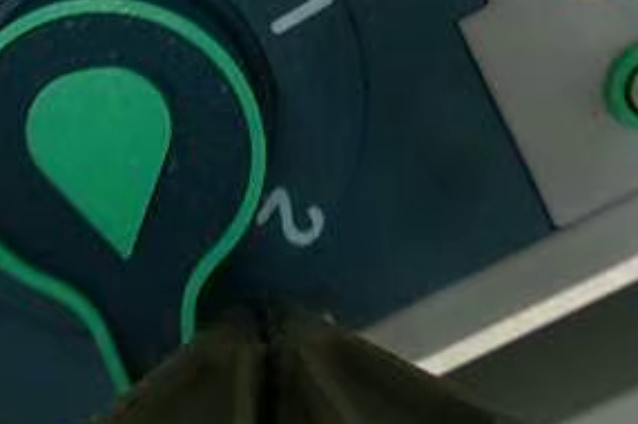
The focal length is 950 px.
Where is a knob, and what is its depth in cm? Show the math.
Location: (108, 168)
Endpoints: (3, 271), (229, 49)
Span in pixels = sqrt((229 - 3)**2 + (271 - 49)**2) = 317 px
Real span ~ 4.2 cm
Depth = focal length * real span / span in pixels = 950 * 4.2 / 317 = 12.6 cm
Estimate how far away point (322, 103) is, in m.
0.139
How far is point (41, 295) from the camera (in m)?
0.149
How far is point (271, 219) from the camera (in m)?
0.145
